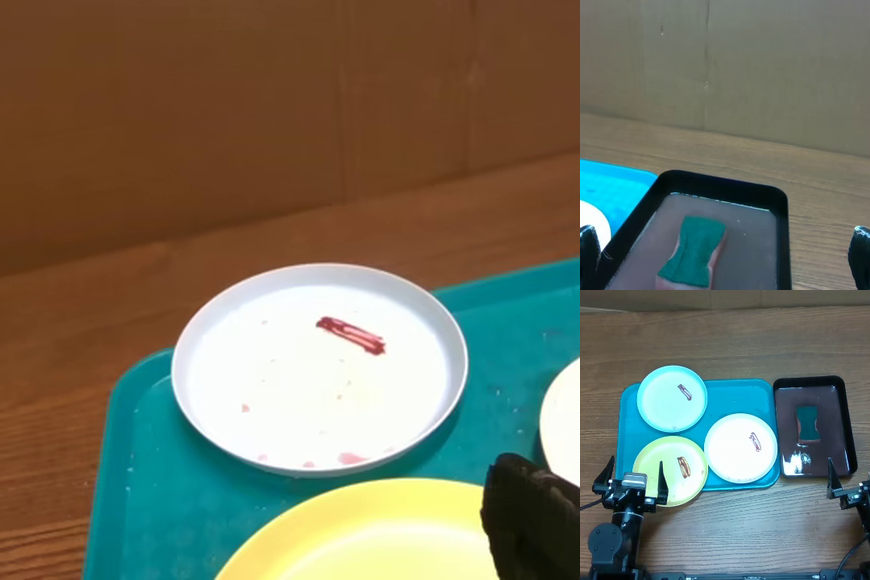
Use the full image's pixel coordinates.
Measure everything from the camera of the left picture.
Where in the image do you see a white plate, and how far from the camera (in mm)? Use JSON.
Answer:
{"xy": [321, 366], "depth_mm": 356}

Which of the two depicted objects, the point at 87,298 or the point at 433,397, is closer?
the point at 433,397

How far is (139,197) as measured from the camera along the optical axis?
0.591 m

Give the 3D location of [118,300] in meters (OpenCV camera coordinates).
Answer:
(-0.168, 0.010, 0.495)

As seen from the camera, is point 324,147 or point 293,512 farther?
point 324,147

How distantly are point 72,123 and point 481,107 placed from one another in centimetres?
44.5

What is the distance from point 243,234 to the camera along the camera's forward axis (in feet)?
1.911

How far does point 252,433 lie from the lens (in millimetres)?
317

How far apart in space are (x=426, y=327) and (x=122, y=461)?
21.6cm

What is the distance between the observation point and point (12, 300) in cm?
52.7

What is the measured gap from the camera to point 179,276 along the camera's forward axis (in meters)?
0.520

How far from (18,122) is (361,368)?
0.448 meters

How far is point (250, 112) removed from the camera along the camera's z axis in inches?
21.84

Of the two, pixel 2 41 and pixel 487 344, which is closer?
pixel 487 344

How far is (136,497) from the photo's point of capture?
29.2cm

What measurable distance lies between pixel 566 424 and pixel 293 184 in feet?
1.281

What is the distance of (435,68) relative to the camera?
565 millimetres

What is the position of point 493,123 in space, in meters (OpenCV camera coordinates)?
(0.226, -0.187, 0.612)
